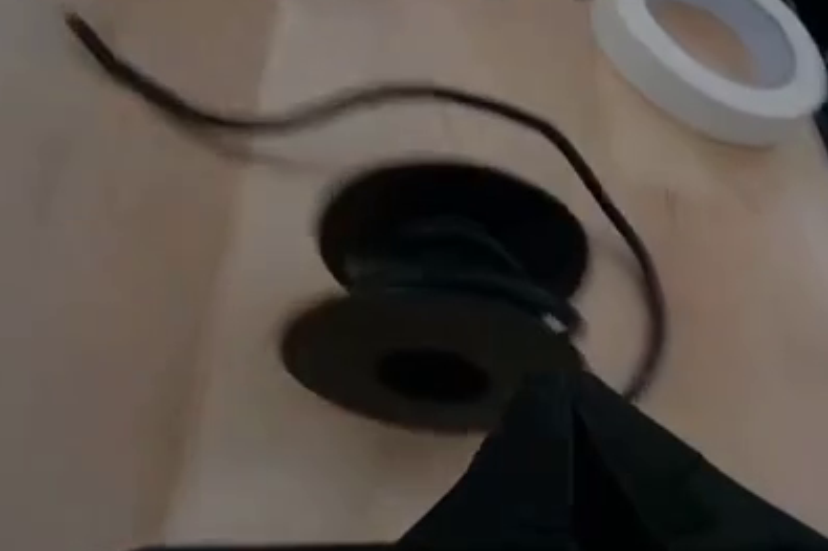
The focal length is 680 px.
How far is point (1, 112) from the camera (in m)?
0.19
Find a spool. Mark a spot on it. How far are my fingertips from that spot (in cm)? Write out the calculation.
Where the fingertips would meet: at (568, 402), depth ≈ 11.0 cm
Spool: at (451, 246), depth ≈ 14.8 cm
Ahead = object depth - fingertip depth = 14.8 - 11.0 = 3.8 cm
Right of the fingertips ≈ -2.2 cm
Down from the fingertips ≈ -2.7 cm
Total distance = √(ahead² + right² + down²) = √(3.8² + (-2.2)² + (-2.7)²) = 5.2 cm
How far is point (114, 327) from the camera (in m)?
0.17
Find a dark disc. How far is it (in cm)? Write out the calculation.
Location: (401, 197)
Edge pixels: (321, 221), (583, 233)
Size in the image = √((583 - 321)² + (233 - 221)²) = 262 px
Real size ≈ 5.9 cm
Depth = focal length × real size / size in the image = 680 × 5.9 / 262 = 15.3 cm
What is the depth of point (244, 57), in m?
0.23
